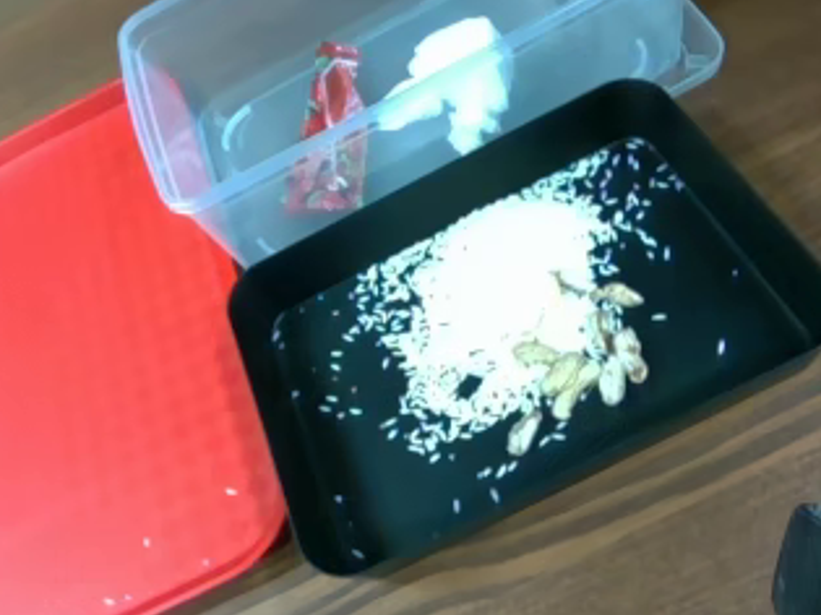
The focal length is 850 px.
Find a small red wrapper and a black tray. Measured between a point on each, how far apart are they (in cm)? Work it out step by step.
Small red wrapper: at (329, 173), depth ~ 45.4 cm
Black tray: at (733, 285), depth ~ 42.2 cm
Difference across the image ~ 21.2 cm
Depth difference = 45.4 - 42.2 = 3.2 cm
Straight-line distance = sqrt(difference across the image**2 + depth difference**2) = sqrt(21.2**2 + 3.2**2) = 21.4 cm
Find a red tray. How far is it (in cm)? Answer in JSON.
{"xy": [40, 402], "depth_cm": 52.6}
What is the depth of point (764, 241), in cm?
40.7
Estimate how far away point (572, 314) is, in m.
0.438
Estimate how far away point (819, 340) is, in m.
0.380
